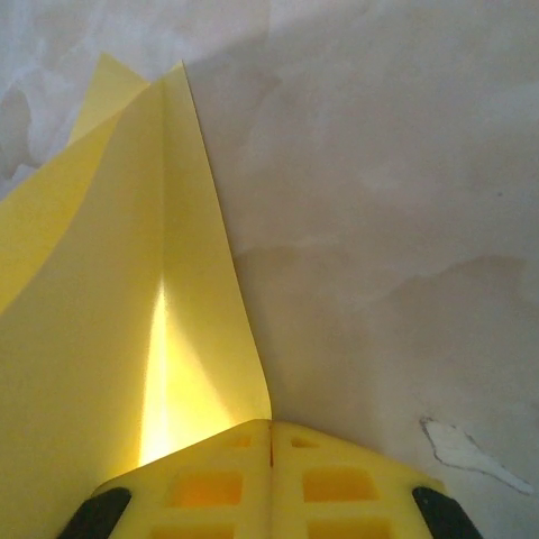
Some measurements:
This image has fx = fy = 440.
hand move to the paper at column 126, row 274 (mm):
left by 30, then up by 32, then forward by 15
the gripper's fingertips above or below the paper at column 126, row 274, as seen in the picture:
below
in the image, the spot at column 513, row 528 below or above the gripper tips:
below
